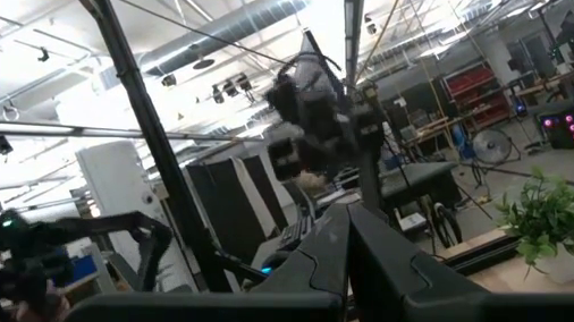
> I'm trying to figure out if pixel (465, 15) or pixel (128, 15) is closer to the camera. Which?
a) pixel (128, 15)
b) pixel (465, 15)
a) pixel (128, 15)
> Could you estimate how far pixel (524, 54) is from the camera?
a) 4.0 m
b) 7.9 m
a) 4.0 m
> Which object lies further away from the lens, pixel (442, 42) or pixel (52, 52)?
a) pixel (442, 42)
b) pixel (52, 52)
a) pixel (442, 42)
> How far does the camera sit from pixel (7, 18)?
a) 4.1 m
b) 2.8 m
b) 2.8 m
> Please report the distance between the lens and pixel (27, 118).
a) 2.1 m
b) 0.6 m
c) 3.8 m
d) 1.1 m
c) 3.8 m
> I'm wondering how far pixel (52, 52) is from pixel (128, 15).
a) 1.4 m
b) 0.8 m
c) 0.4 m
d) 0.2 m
b) 0.8 m
